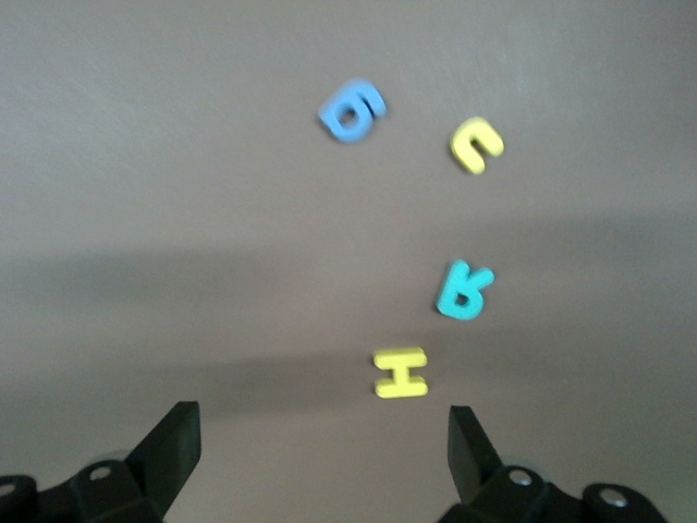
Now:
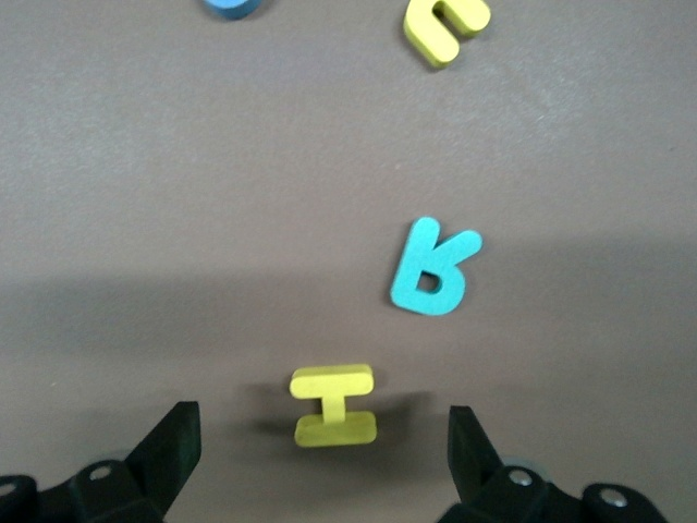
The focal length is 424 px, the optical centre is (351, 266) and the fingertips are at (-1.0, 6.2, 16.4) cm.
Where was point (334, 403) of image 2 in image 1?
[402, 371]
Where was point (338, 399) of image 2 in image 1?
[404, 369]
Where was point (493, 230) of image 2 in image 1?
[501, 269]
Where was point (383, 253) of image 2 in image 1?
[433, 280]
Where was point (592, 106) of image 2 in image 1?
[565, 195]
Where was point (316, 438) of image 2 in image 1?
[389, 392]
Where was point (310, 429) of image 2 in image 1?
[386, 387]
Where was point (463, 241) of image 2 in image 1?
[482, 275]
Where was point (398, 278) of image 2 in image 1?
[441, 296]
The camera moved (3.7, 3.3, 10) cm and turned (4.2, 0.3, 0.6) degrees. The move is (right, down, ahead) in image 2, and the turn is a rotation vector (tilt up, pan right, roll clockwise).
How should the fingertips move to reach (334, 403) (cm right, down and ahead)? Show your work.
Match in image 1: (402, 371)
Lens distortion: small
Corrected for the turn = (402, 371) rotated by (-4.2, -0.3, -0.6) degrees = (402, 404)
Parallax in x = 402 - 334 = 68 px
Pixels from centre = 402 - 351 = 51 px
Depth = (focal length * move right - pixels from centre * move ahead) / parallax = (424 * 3.7 - 51 * 10) / 68 = (1568.8 - 510) / 68 = 1058.8 / 68 = 15.6 cm
Right of the camera = (x - centre x) * depth / focal length = (334 - 351) * 15.6 / 424 = -0.6 cm
Down from the camera = (y - centre y) * depth / focal length = (403 - 266) * 15.6 / 424 = 5.0 cm
From the fingertips = (right, down, depth) - fingertips = (-0.6, 5.0, 15.6) - (-1.0, 6.2, 16.4) = (0.4, -1.2, -0.8) cm
Would closing now pinch that exact spot? maybe
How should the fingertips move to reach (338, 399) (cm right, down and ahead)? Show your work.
Match in image 1: (404, 369)
Lens distortion: small
Corrected for the turn = (404, 369) rotated by (-4.2, -0.3, -0.6) degrees = (404, 402)
Parallax in x = 404 - 338 = 66 px
Pixels from centre = 404 - 351 = 53 px
Depth = (focal length * move right - pixels from centre * move ahead) / parallax = (424 * 3.7 - 53 * 10) / 66 = (1568.8 - 530) / 66 = 1038.8 / 66 = 15.7 cm
Right of the camera = (x - centre x) * depth / focal length = (338 - 351) * 15.7 / 424 = -0.5 cm
Down from the camera = (y - centre y) * depth / focal length = (399 - 266) * 15.7 / 424 = 4.9 cm
From the fingertips = (right, down, depth) - fingertips = (-0.5, 4.9, 15.7) - (-1.0, 6.2, 16.4) = (0.5, -1.3, -0.7) cm
Would closing now pinch that exact spot? maybe
